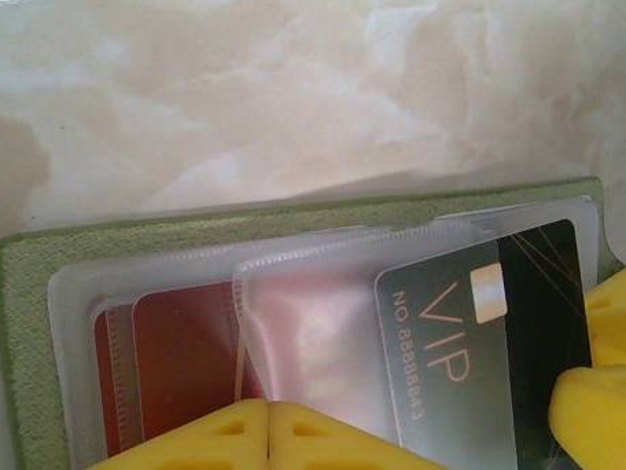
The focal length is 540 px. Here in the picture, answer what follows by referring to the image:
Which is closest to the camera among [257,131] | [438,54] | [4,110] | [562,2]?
[4,110]

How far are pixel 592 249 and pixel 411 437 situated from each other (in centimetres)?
8.1

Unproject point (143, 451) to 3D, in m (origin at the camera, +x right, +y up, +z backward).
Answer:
(-0.023, -0.029, -0.070)

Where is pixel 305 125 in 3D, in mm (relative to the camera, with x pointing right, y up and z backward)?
(-2, 22, -107)

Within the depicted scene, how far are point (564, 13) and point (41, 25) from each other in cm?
13.7

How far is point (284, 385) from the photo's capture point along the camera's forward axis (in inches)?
3.80

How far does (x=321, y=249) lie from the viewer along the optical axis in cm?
10.2

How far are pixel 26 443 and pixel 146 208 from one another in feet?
0.14

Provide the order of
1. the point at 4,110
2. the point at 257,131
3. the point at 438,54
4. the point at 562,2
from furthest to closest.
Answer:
the point at 562,2, the point at 438,54, the point at 257,131, the point at 4,110

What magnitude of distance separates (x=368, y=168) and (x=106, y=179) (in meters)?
0.06

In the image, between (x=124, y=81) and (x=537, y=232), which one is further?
(x=537, y=232)

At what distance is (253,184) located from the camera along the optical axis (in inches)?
3.99

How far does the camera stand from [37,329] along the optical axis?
0.08m

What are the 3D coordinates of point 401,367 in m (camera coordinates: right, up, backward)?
(0.016, -0.025, -0.104)

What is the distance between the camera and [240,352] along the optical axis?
0.303 feet

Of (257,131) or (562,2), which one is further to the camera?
(562,2)

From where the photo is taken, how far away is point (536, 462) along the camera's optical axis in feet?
0.39

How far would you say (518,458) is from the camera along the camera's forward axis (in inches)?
4.54

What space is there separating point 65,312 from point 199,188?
1.21 inches

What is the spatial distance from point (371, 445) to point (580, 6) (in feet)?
0.47

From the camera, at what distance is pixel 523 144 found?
0.15m

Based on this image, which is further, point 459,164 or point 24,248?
point 459,164

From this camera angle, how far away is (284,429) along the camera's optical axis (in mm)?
79
